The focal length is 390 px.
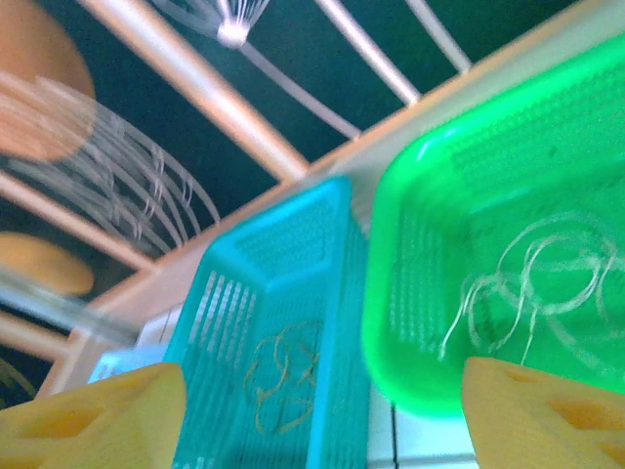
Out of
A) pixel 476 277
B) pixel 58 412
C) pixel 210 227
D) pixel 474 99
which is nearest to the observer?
pixel 58 412

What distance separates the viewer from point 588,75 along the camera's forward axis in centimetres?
29.8

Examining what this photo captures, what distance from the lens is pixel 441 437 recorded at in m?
0.308

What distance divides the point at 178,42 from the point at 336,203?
0.748 feet

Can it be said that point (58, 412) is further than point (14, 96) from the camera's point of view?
No

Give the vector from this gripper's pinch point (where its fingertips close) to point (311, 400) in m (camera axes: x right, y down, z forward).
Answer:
(-0.003, 0.138, 0.317)

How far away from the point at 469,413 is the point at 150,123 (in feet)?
1.487

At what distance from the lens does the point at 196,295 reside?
0.510m

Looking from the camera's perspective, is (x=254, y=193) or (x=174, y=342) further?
(x=254, y=193)

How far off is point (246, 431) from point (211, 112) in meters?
0.367

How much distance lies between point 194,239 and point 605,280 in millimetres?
513

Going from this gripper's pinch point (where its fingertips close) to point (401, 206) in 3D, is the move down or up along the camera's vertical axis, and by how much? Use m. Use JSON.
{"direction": "up", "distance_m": 0.065}

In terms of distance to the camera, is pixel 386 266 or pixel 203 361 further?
pixel 203 361

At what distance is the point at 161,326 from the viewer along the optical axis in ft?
2.513

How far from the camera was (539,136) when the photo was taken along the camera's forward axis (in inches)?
13.28

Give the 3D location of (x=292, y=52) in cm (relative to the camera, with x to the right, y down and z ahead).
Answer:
(-1.9, -17.9, 36.8)

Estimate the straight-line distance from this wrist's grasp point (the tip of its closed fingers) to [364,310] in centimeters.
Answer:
21.7

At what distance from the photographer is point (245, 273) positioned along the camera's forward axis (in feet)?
1.849

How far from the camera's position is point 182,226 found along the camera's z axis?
57.7cm

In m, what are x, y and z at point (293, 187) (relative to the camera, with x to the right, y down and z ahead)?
(-0.024, -0.066, 0.499)

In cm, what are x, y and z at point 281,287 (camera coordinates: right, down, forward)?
(-4.4, 7.1, 55.5)

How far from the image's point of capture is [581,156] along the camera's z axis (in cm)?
33.6

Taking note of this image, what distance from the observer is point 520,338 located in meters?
0.301

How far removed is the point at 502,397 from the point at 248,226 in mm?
457

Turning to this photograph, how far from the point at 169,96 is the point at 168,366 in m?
0.396

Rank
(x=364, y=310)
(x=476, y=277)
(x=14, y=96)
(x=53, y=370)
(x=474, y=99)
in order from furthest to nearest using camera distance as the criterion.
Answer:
(x=53, y=370)
(x=14, y=96)
(x=474, y=99)
(x=476, y=277)
(x=364, y=310)

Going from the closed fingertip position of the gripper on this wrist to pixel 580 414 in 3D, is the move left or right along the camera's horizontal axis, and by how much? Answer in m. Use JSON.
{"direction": "right", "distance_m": 0.047}
